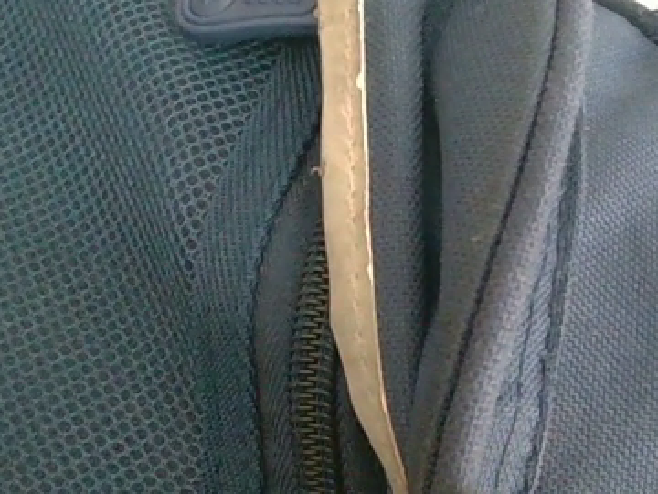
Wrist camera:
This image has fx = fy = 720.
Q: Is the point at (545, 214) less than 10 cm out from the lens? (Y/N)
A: Y
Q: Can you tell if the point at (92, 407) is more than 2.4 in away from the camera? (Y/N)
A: Y
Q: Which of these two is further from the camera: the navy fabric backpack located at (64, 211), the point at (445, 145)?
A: The navy fabric backpack located at (64, 211)
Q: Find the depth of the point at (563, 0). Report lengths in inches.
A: Approximately 3.7 in
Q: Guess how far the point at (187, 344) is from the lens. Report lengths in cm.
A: Approximately 11.9 cm
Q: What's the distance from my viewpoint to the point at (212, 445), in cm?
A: Approximately 11.4 cm
